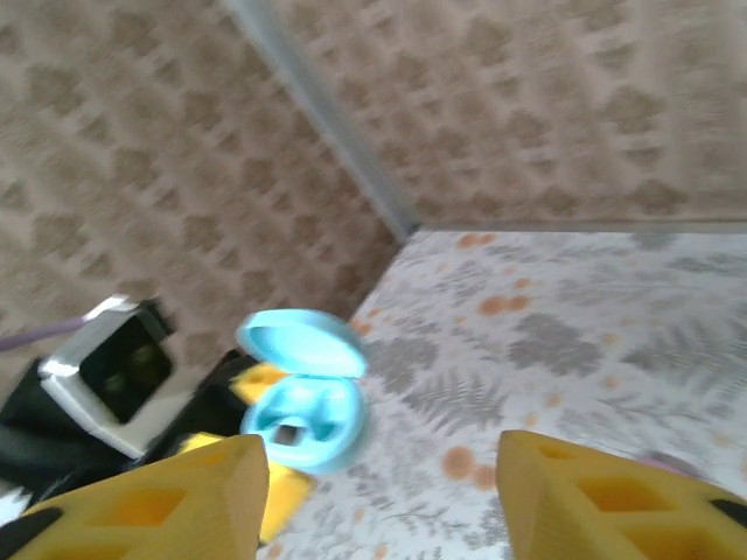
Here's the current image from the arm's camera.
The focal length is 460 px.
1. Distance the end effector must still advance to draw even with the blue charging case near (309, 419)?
7 cm
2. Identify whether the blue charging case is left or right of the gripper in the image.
Left
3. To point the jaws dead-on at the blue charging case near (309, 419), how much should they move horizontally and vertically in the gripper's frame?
3 cm left, then 6 cm down
